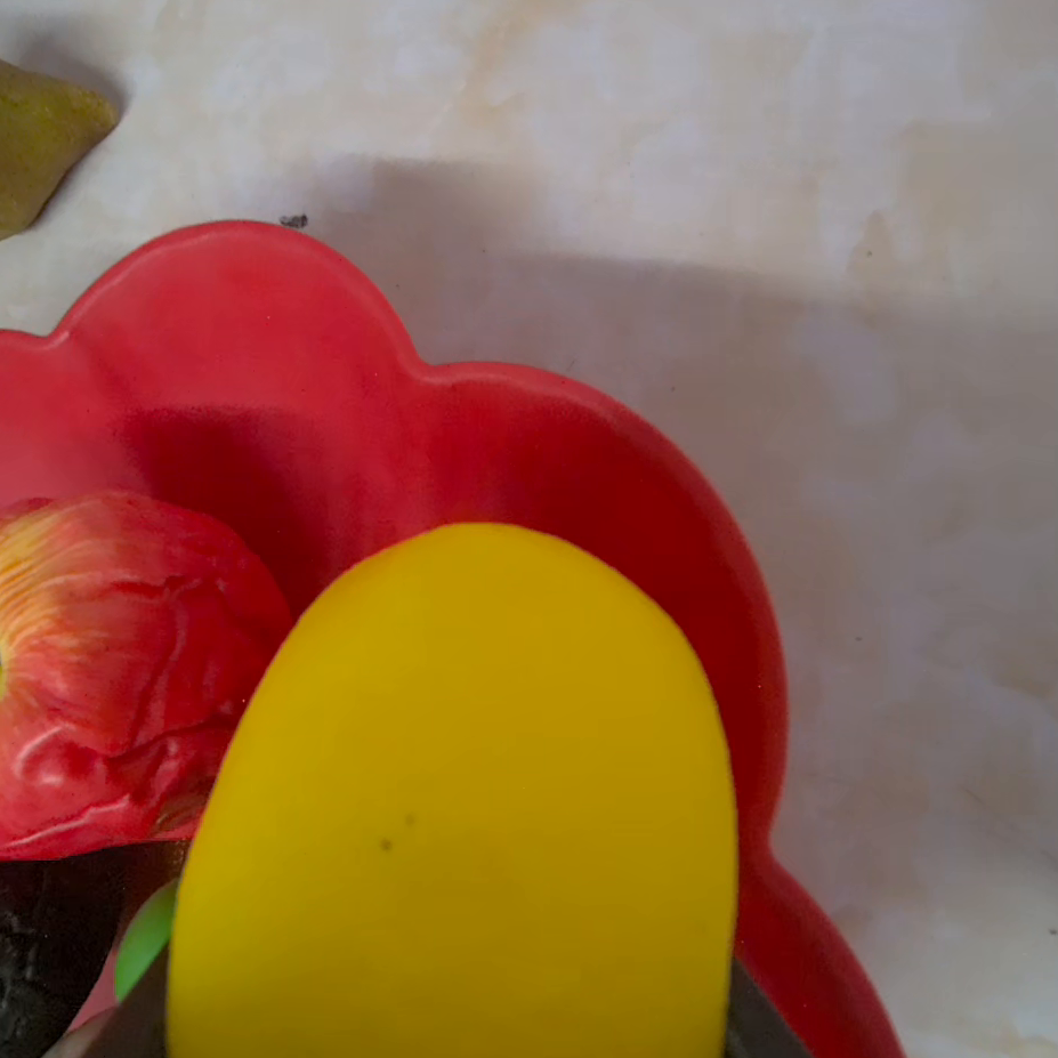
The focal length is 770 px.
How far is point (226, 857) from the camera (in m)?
0.075
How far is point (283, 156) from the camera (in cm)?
21.1
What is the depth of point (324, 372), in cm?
15.5
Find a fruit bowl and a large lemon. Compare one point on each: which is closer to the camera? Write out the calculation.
Fruit bowl: pixel (231, 386), depth ≈ 16.8 cm
Large lemon: pixel (420, 1047), depth ≈ 6.5 cm
Depths: 6.5 < 16.8
Closer to the camera: large lemon
